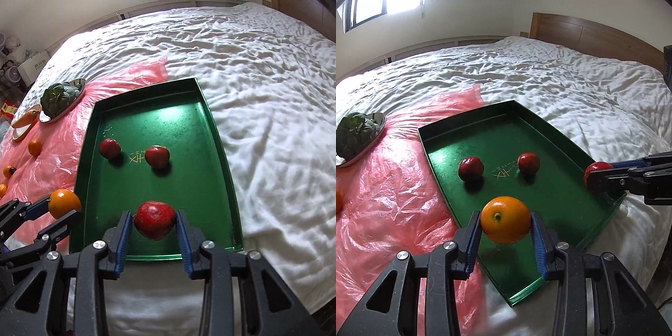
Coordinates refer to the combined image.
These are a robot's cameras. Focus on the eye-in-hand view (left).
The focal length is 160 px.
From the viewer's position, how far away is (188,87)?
0.958ft

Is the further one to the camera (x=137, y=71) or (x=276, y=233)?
(x=137, y=71)

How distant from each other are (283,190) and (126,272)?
0.771ft

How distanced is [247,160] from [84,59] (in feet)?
2.273

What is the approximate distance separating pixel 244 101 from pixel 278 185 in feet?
0.556

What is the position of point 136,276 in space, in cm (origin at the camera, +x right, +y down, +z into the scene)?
(-3.7, 13.7, 16.5)

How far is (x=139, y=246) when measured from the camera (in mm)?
188

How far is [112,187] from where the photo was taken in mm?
233

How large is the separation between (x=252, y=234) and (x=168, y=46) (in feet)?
1.783

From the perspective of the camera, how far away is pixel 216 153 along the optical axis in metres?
0.228

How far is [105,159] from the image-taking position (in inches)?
10.23

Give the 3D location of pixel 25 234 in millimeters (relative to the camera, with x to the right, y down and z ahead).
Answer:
(-288, 134, 204)

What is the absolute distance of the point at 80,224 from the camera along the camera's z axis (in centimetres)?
20.2

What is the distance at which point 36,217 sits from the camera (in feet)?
0.424

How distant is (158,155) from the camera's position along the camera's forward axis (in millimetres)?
212

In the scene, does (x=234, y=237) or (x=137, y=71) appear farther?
(x=137, y=71)

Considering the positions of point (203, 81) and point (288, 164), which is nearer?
point (288, 164)
